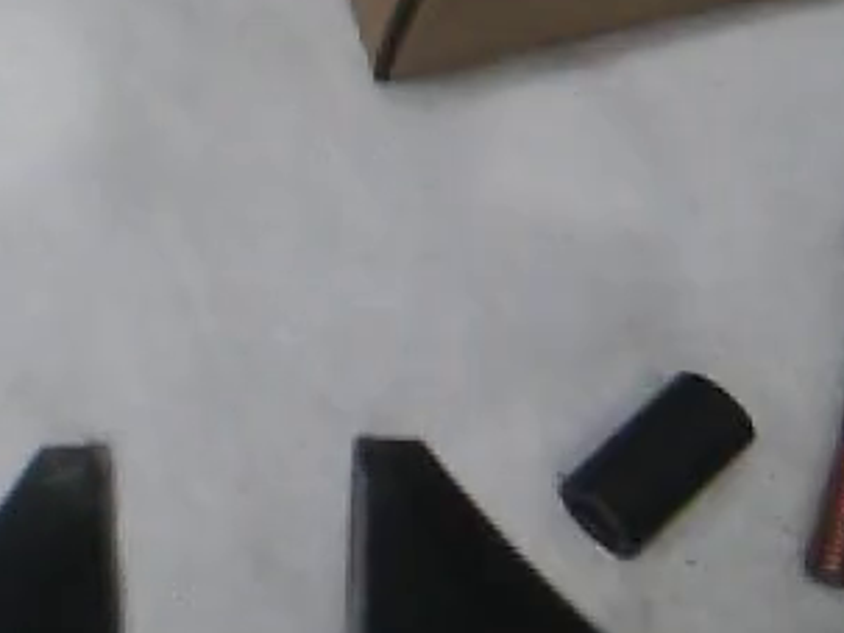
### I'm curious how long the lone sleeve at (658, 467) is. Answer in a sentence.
Measured along its longest side, the lone sleeve at (658, 467) is about 0.037 m.

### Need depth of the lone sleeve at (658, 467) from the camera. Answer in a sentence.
In camera coordinates, the lone sleeve at (658, 467) has a depth of 0.253 m.

